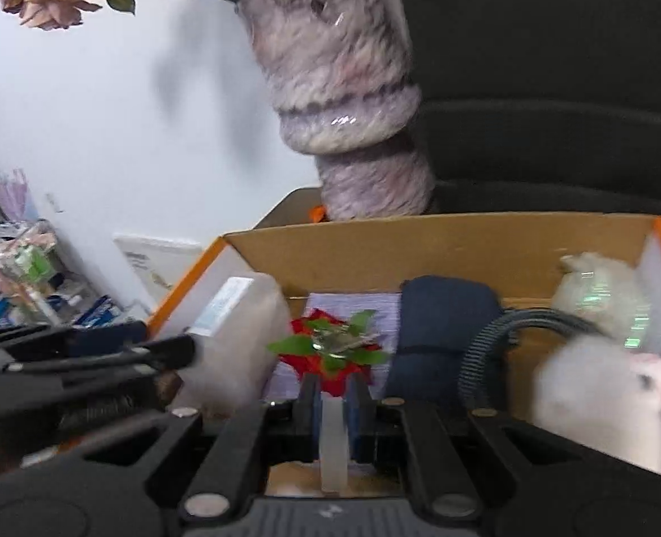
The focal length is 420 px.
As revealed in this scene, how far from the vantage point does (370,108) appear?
30.7 cm

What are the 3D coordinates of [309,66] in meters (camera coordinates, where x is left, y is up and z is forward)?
(0.016, 0.150, 0.288)

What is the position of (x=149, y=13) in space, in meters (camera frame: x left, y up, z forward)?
(0.260, 0.368, 0.483)

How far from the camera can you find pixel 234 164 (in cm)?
60.9

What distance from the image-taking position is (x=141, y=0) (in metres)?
0.471

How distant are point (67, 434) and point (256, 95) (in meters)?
0.470

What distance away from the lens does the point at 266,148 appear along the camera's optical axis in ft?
1.814

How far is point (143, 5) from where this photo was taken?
47.5 centimetres

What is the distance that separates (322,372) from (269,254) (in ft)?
0.403

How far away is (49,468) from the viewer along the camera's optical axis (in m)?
0.055

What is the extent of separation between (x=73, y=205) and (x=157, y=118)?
0.698 m

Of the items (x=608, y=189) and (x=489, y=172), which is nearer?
(x=608, y=189)

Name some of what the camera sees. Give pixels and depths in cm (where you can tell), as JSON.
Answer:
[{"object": "dark navy roll", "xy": [445, 328], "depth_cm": 23.1}, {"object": "purple striped cloth", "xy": [349, 305]}, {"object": "mottled pink vase", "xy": [343, 102], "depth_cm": 30.3}, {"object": "black ribbed cable", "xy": [491, 335]}, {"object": "thin white disc", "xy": [335, 441]}, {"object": "orange-edged cardboard box", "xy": [445, 237], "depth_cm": 26.4}]

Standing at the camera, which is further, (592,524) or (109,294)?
(109,294)

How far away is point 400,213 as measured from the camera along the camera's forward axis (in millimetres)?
377

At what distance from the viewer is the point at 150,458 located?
0.065 m

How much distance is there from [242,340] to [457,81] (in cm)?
22.2
